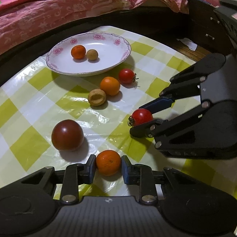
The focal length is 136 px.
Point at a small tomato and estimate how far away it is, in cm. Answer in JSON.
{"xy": [126, 76], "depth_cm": 22.3}
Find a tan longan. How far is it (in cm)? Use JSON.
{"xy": [92, 54], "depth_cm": 25.4}
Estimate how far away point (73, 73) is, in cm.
20.8
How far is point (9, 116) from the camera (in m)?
0.208
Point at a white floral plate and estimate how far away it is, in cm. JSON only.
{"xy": [116, 53], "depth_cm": 27.4}
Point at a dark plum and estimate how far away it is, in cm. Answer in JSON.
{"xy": [67, 135], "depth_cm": 15.0}
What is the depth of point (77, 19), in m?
0.299
